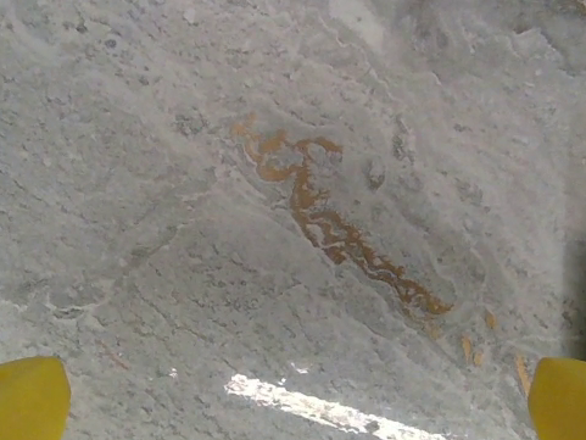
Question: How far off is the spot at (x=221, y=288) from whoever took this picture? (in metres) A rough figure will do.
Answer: approximately 0.12 metres

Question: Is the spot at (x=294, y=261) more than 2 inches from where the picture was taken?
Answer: yep

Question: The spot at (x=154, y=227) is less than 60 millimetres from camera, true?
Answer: nope

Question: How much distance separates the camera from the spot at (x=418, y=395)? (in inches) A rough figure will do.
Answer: approximately 5 inches

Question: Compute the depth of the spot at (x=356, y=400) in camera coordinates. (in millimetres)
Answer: approximately 127 millimetres

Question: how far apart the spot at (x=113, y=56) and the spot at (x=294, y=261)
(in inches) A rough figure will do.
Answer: approximately 3 inches

